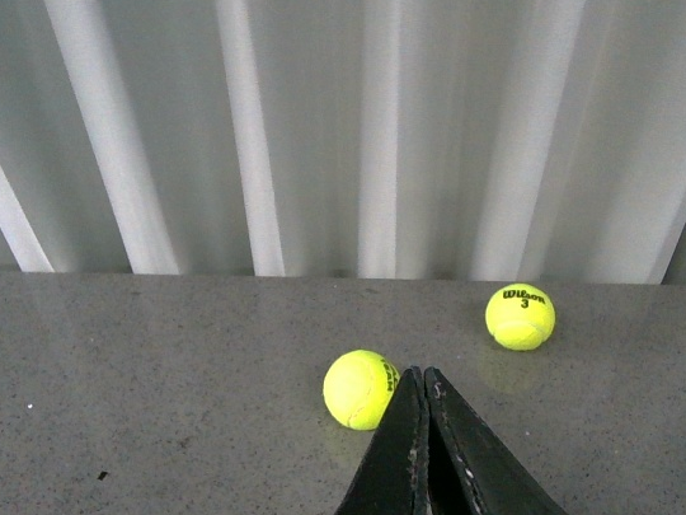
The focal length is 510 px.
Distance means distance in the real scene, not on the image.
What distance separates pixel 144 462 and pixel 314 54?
1.333ft

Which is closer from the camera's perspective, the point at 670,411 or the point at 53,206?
the point at 670,411

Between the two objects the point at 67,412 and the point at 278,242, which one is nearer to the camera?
the point at 67,412

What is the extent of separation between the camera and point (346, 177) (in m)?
0.59

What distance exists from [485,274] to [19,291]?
56.9 centimetres

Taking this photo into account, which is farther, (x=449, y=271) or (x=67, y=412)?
(x=449, y=271)

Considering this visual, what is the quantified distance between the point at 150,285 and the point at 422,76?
1.307ft

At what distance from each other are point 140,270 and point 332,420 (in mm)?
343

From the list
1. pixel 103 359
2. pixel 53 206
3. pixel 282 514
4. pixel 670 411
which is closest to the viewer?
pixel 282 514

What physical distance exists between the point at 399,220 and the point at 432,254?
78 mm

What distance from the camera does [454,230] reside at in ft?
2.05

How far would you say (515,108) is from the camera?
0.53m

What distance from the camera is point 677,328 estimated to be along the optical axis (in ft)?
1.83

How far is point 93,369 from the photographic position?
50.3 cm

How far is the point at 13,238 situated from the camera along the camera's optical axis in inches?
24.80

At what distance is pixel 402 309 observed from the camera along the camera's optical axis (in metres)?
0.59

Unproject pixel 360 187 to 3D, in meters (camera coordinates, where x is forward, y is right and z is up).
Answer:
(0.585, 0.020, 0.080)

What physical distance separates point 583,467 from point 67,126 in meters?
0.62

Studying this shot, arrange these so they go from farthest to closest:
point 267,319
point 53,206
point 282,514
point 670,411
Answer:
point 53,206
point 267,319
point 670,411
point 282,514

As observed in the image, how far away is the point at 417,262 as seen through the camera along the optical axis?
2.069 ft

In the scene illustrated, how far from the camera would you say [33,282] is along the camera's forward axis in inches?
24.86

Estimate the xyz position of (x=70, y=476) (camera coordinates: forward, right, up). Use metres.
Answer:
(0.400, -0.215, -0.173)

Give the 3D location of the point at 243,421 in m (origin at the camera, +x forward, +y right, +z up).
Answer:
(0.446, -0.088, -0.145)
